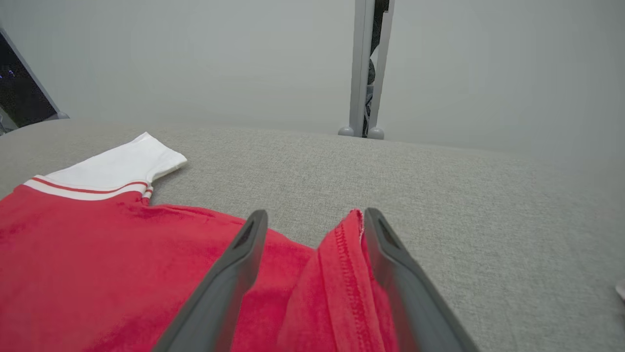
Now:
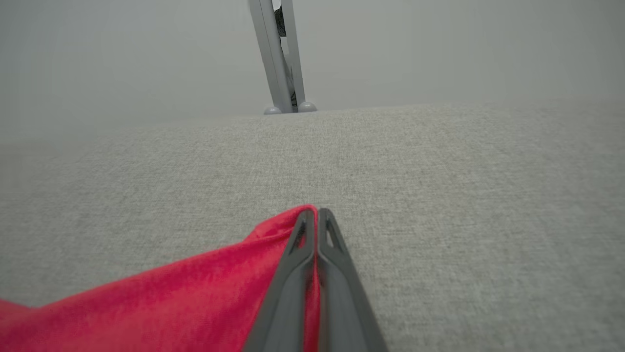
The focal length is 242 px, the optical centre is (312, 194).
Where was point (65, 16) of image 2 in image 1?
[204, 26]
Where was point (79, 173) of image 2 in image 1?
[254, 155]
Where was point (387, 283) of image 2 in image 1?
[478, 248]
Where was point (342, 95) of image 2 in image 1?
[408, 126]
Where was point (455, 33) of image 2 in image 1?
[518, 93]
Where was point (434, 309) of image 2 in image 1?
[504, 263]
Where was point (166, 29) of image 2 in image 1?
[282, 52]
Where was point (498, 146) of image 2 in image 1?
[546, 190]
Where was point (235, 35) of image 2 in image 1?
[334, 66]
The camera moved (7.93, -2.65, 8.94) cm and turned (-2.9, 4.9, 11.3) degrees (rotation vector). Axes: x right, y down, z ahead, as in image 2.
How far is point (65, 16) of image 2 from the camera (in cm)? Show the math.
In image 1: (204, 26)
Lens distortion: too large to triangulate
Depth ~ 38.5 cm
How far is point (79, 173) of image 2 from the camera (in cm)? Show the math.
In image 1: (254, 155)
Lens distortion: too large to triangulate
Depth ~ 18.0 cm
